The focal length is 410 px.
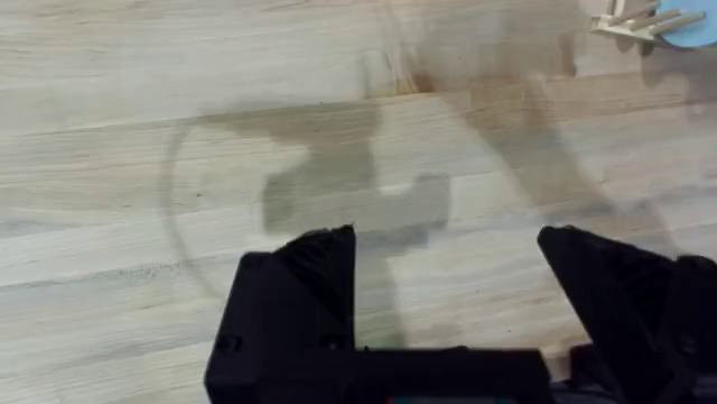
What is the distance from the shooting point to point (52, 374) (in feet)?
1.348

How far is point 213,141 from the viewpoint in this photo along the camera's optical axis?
0.402 metres

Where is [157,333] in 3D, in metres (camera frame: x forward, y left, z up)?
(0.421, 0.204, -0.131)

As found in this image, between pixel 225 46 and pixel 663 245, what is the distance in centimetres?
54.9

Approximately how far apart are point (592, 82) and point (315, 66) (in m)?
0.306

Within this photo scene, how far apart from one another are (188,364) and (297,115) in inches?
11.18

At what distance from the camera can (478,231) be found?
458 millimetres

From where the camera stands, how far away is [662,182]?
1.587ft

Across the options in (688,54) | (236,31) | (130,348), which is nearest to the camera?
(236,31)

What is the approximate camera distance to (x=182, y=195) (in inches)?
15.93

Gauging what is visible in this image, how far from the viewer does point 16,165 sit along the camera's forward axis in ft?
1.243

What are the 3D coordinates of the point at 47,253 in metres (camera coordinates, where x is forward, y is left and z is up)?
(0.394, 0.297, -0.045)

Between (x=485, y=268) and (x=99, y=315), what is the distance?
1.351ft

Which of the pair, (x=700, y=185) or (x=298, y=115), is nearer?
(x=298, y=115)

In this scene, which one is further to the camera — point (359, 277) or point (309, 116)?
point (359, 277)

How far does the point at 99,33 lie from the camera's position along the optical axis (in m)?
0.373

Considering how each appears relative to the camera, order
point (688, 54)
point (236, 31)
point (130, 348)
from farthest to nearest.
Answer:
point (688, 54) > point (130, 348) > point (236, 31)

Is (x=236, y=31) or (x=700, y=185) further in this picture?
(x=700, y=185)

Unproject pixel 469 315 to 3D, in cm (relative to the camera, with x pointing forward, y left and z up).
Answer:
(47.1, -13.2, -12.6)

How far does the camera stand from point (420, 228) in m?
0.447

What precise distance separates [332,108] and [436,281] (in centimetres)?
22.1

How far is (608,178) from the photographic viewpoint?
473 millimetres

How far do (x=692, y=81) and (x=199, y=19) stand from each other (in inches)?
21.40
